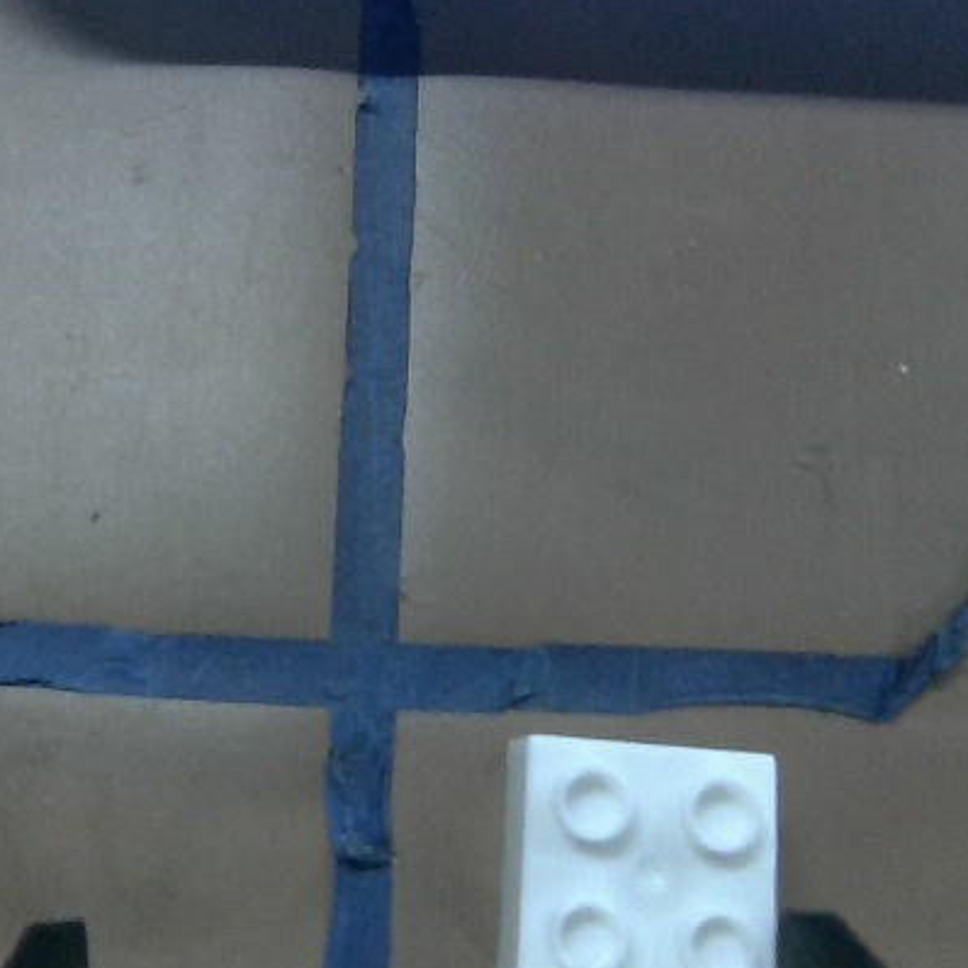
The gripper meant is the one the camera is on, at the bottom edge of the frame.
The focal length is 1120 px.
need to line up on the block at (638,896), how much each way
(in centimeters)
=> Pointing the fingers straight at the block at (638,896) calls for a shift of 2.5cm to the right and 1.5cm up.
